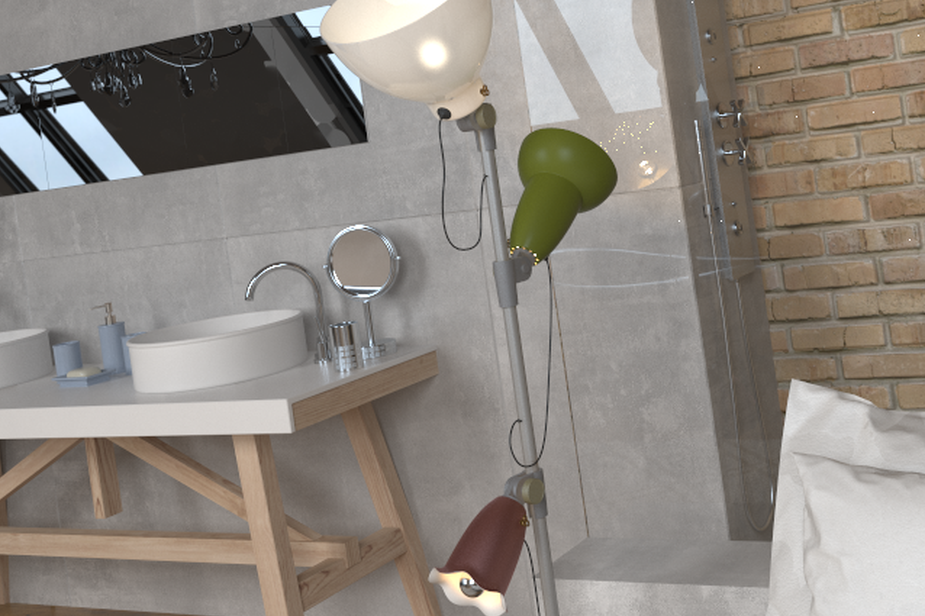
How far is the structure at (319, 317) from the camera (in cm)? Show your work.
Opposite edges: (246, 288), (330, 357)
Actual size ≈ 28.9 cm
Size in pixels = sqrt((330 - 246)^2 + (357 - 288)^2) = 109 px
Focal length ≈ 1290 px
Depth = focal length * actual size / size in pixels = 1290 * 28.9 / 109 = 342.0 cm
